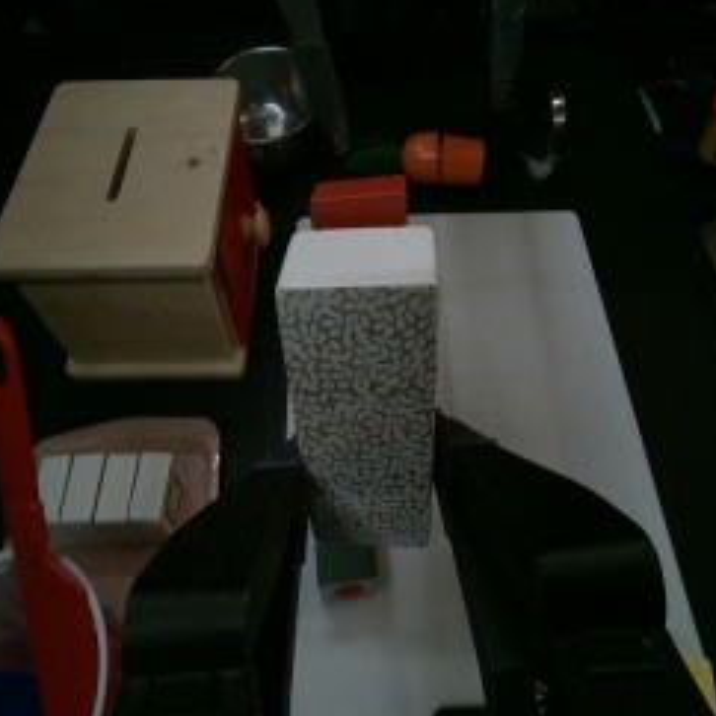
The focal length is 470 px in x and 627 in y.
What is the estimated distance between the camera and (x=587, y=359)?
1.278ft

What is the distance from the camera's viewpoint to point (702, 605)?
12.21 inches

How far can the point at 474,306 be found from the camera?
0.413 metres

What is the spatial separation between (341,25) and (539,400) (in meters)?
0.411

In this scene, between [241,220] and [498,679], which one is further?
[241,220]

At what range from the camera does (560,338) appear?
0.398m

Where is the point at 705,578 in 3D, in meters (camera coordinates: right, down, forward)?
(0.242, 0.115, 0.317)

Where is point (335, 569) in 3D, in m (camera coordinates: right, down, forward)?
(-0.013, 0.097, 0.281)

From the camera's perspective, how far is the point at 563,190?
0.474 m

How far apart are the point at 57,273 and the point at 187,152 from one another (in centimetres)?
10.9

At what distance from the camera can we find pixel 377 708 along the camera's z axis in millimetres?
285

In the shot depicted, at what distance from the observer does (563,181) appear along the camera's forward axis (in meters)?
0.479

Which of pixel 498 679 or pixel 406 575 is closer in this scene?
pixel 498 679

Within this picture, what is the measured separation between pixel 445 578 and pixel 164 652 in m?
0.276

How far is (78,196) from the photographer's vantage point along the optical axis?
0.324m

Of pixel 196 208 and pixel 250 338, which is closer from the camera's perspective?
pixel 196 208

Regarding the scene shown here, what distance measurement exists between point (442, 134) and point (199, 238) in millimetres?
310

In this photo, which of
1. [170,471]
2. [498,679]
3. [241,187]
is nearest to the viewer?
[498,679]

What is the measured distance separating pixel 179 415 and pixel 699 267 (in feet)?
1.571

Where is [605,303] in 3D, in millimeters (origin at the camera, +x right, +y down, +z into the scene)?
(222, -37, 415)

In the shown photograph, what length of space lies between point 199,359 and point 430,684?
251 millimetres

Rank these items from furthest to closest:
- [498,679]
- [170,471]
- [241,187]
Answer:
1. [241,187]
2. [170,471]
3. [498,679]

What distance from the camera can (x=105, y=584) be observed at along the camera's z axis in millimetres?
315
